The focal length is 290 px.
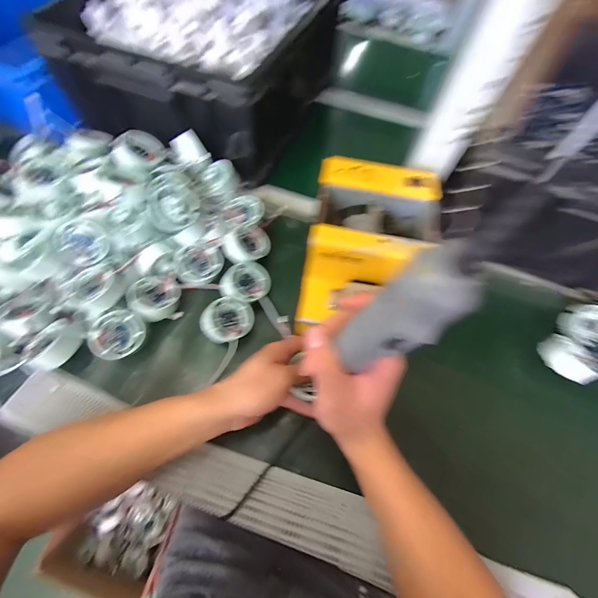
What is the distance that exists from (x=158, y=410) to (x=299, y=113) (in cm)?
67.2

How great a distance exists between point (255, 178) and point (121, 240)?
23.7 centimetres

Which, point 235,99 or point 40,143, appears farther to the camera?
point 40,143

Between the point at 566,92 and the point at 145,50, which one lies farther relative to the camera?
the point at 145,50

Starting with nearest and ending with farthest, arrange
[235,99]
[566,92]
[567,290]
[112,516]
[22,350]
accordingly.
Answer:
[566,92], [22,350], [235,99], [567,290], [112,516]

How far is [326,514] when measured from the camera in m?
0.303

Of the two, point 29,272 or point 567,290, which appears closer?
point 29,272

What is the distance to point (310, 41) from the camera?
592 mm

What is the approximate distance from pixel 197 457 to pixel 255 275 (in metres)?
0.226

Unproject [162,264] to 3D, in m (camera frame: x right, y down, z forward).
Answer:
(-0.184, -0.046, 0.389)

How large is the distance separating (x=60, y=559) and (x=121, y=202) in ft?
2.479

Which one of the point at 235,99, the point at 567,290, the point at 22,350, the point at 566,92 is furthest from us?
the point at 567,290

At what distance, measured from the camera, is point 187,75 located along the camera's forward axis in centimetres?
37.7

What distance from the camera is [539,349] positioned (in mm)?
377

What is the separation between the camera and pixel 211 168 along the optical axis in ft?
1.426

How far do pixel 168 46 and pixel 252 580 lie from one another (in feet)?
2.493

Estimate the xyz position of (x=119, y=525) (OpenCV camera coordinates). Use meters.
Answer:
(-0.442, 0.557, 0.715)

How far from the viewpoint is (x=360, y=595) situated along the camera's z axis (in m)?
0.417

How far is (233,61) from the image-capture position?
1.387 feet

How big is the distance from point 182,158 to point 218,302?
0.254 m

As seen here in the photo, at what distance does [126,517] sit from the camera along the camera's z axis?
71.8 cm

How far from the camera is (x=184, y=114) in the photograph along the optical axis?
0.434 m

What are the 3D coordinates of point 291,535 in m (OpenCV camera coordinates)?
(-0.008, 0.238, 0.293)
